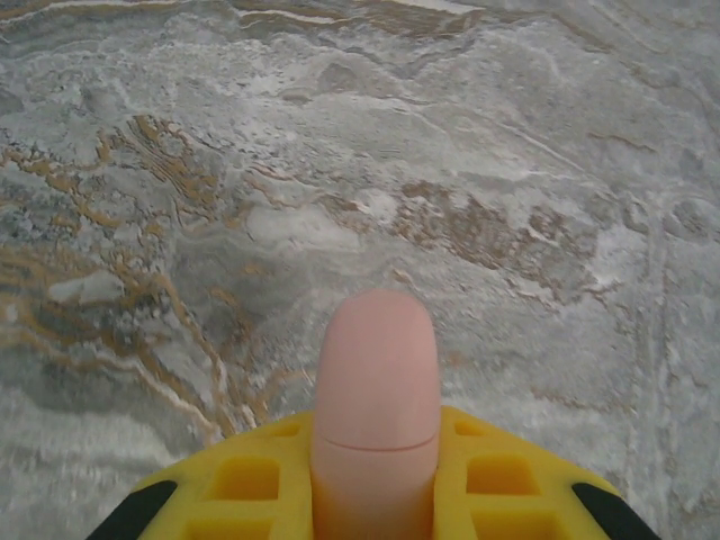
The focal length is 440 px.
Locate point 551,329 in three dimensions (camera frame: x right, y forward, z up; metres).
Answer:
(0.088, 0.199, -0.027)

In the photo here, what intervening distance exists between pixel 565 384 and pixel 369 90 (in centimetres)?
15.4

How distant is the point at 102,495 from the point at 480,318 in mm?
139

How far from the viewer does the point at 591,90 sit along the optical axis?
0.231 metres

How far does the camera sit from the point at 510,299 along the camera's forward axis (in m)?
0.188

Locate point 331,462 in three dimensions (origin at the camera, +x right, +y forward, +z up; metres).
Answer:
(-0.004, 0.062, -0.027)

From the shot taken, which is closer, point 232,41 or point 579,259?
point 232,41

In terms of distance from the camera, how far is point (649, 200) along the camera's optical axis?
24.7 centimetres

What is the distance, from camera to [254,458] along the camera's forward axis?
0.225ft

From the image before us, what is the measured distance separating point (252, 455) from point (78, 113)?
0.106 meters

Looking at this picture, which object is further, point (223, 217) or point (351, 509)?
point (223, 217)

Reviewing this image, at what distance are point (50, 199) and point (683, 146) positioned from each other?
330 millimetres

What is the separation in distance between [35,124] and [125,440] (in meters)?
0.087

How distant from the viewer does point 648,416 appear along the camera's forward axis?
0.228 m

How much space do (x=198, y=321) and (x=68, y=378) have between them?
3.5cm

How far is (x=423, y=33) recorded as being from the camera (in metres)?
0.179

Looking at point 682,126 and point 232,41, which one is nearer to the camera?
point 232,41

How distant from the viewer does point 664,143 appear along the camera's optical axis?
0.857 ft

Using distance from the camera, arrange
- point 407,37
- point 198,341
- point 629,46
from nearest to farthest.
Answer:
point 198,341 < point 407,37 < point 629,46

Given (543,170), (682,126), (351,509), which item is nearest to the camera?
(351,509)

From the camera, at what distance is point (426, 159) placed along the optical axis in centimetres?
17.4

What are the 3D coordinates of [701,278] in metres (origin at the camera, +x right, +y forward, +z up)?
(0.210, 0.267, -0.005)

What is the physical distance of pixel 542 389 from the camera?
19.3 cm
